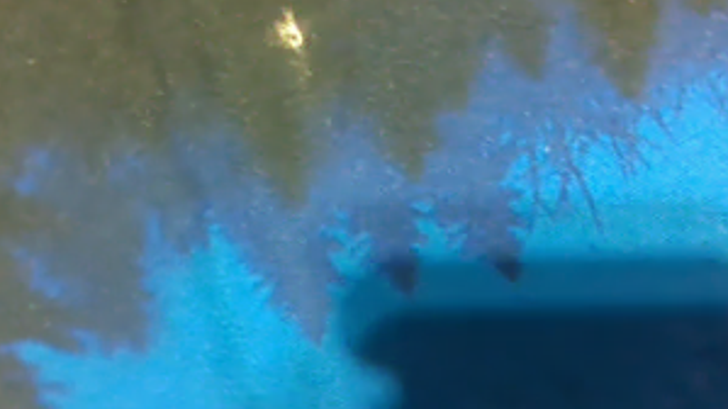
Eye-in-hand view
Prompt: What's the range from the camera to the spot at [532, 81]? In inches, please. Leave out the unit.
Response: 10.2

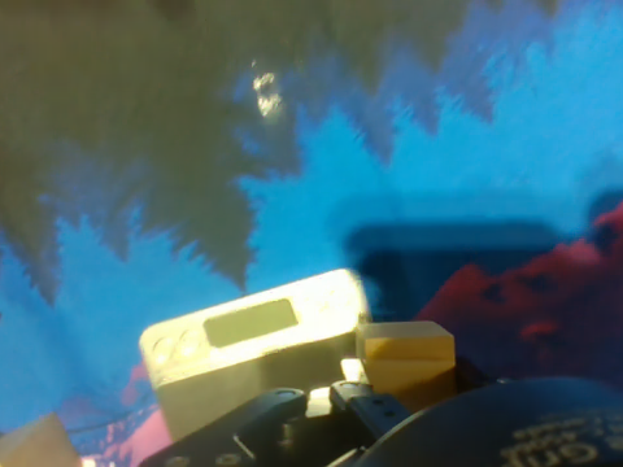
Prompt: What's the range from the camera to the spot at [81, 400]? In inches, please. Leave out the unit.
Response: 11.5

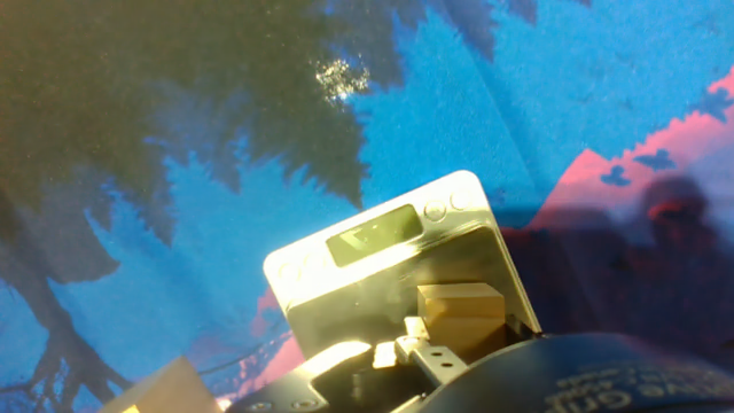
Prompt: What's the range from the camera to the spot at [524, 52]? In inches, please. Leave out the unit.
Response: 9.2

